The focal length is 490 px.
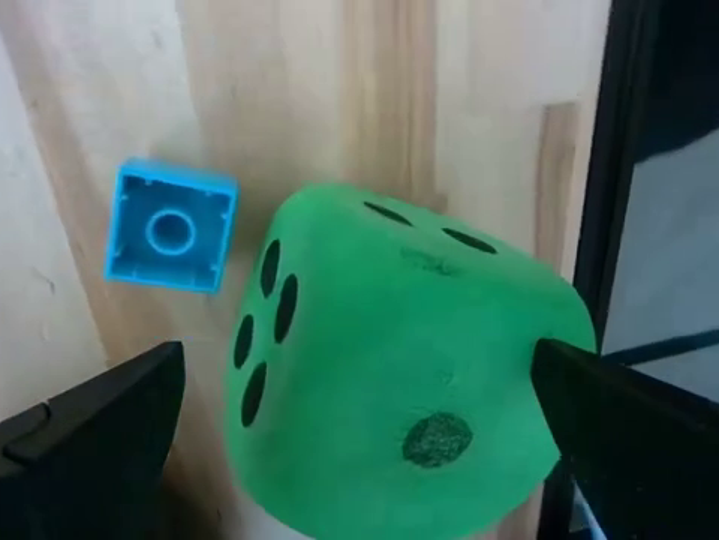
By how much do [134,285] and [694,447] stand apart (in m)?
0.148

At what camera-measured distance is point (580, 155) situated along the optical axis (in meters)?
0.187

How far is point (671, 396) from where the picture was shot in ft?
0.263

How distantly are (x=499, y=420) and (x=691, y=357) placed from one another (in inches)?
7.54

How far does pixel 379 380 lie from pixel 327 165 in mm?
82

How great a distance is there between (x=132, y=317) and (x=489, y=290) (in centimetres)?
11.7

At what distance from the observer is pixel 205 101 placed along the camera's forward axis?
0.458 ft

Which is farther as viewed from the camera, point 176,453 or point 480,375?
point 176,453

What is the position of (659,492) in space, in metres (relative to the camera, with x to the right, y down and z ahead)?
(0.045, 0.033, 0.076)

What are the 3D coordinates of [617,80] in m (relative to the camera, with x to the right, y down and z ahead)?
(0.091, -0.067, 0.179)

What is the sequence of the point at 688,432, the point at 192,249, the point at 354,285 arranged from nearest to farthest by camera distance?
1. the point at 688,432
2. the point at 354,285
3. the point at 192,249

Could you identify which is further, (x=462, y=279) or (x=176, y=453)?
(x=176, y=453)

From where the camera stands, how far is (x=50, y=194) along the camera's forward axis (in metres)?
0.136

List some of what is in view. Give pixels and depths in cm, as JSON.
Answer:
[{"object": "green die", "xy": [396, 368], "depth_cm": 10.1}, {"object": "small blue brick", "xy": [171, 227], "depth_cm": 12.9}]

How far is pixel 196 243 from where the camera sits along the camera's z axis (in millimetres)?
133

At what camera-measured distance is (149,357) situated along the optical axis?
9.2cm

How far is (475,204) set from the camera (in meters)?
0.181

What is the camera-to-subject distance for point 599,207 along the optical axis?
0.199m
